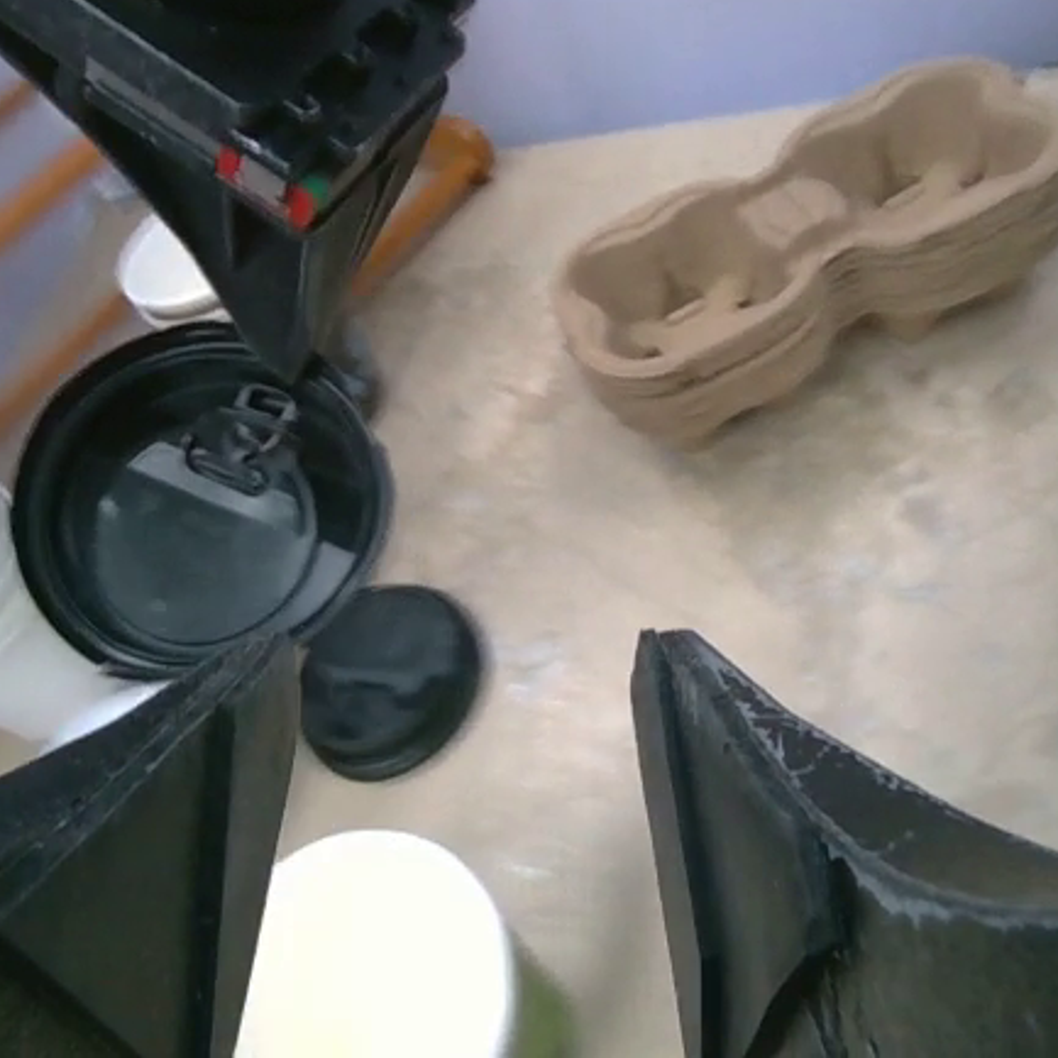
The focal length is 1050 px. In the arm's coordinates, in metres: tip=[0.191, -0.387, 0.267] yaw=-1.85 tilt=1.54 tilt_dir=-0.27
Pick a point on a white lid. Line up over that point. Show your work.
White lid: pixel (382, 978)
Going straight down, the gripper lands at: (825, 1044)
Error right in the picture ≈ -0.091 m
Error up in the picture ≈ 0.000 m
Picture right, in the arm's axes = (cos(yaw), sin(yaw)) = (cos(-1.85), sin(-1.85)) = (-0.276, -0.961)
Picture up, in the arm's axes = (-sin(yaw), cos(yaw)) = (0.961, -0.276)
Move = error right × picture right + error up × picture up = -0.091 × (-0.276, -0.961) + 0.000 × (0.961, -0.276) = (0.025, 0.087) m
Target = tip + move = (0.191, -0.387) + (0.025, 0.087) = (0.216, -0.300) m
Distance to move = √(0.025² + 0.087²) = 0.091 m
Lined up before moving (within 0.02 m)? 0.091 ≥ 0.02, so no
